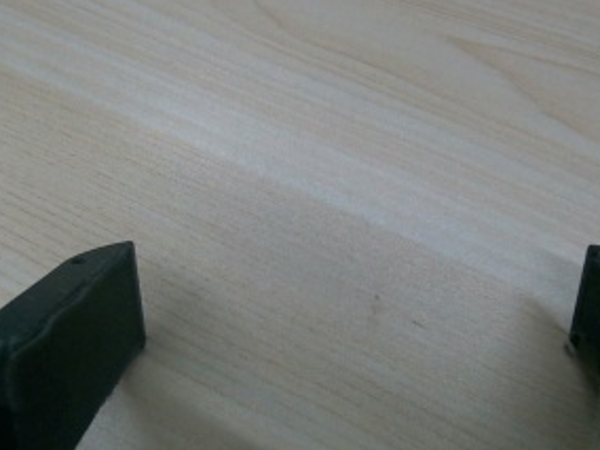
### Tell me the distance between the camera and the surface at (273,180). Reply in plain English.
About 11.6 cm.

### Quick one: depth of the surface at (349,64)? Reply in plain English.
Depth: 13.5 cm.

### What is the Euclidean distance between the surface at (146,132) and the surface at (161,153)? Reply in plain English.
~0.9 cm

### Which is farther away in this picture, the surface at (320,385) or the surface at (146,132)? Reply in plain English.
the surface at (146,132)

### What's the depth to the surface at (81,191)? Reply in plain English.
Depth: 11.6 cm.

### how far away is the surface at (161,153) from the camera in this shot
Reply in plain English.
It's about 12.1 cm away.

